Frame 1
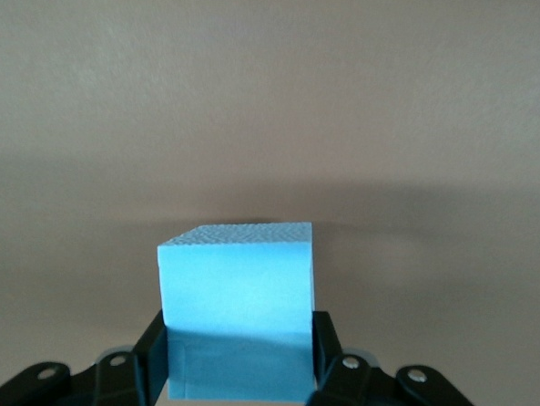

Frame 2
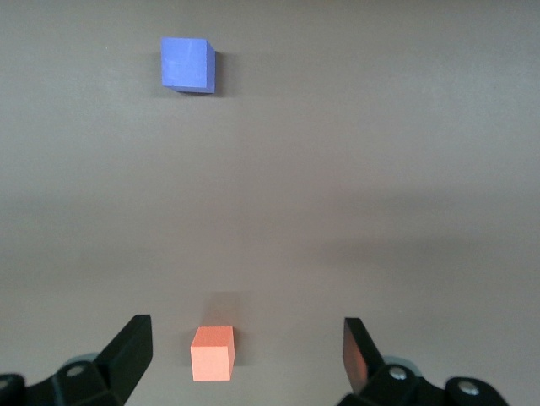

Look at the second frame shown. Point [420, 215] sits 20.6 inches from the camera.
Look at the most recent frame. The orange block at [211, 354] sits 20.4 inches from the camera.
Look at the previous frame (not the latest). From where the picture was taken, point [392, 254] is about 8.4 inches away.
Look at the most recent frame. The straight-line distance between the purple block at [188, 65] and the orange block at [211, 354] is 16.9 inches.
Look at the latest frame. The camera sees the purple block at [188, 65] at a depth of 16.6 inches.
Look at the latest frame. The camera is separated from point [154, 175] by 20.2 inches.
